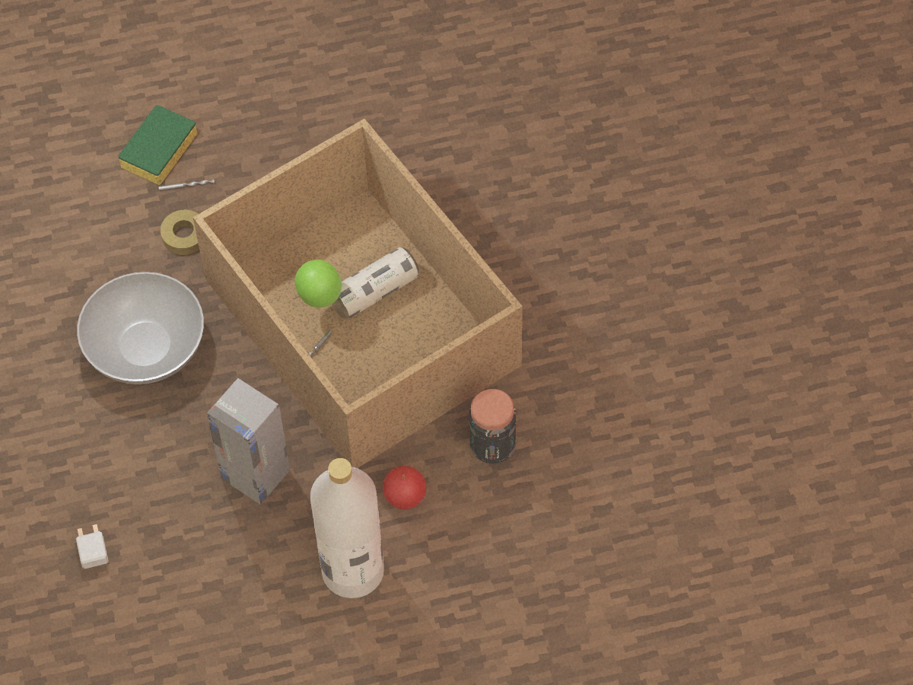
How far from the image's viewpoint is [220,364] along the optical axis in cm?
357.4

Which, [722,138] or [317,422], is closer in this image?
[317,422]

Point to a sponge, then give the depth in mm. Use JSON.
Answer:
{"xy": [157, 144], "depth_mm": 3737}

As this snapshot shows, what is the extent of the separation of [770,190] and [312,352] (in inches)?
29.59

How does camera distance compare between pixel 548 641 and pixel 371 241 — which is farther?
pixel 371 241

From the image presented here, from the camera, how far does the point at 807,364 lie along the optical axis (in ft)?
11.672

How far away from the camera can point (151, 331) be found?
360.0 cm

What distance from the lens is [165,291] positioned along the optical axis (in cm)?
360.3

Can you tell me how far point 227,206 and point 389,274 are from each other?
0.861 feet

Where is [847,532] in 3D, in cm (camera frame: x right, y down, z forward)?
(55.4, 26.9, 341.9)

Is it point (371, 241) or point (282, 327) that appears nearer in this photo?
point (282, 327)

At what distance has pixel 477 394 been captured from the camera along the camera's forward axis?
341.1 centimetres

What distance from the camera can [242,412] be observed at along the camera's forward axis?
3.306 m

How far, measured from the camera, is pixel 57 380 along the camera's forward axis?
3566 millimetres

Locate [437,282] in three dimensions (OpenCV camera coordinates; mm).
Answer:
(-29, -90, 3636)

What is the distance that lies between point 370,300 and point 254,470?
35.9cm

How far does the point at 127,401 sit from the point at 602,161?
2.698 ft

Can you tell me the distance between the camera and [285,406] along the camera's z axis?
3.537 metres
